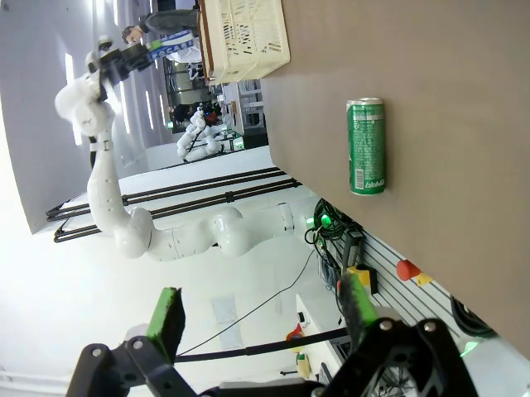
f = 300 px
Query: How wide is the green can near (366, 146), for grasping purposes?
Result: Somewhere near 0.053 meters.
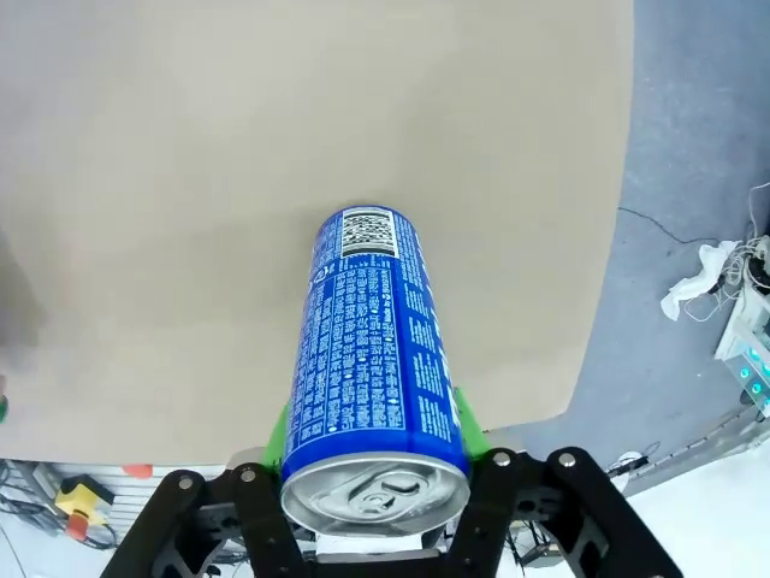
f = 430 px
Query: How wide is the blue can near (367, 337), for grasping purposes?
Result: Somewhere near 0.053 meters.
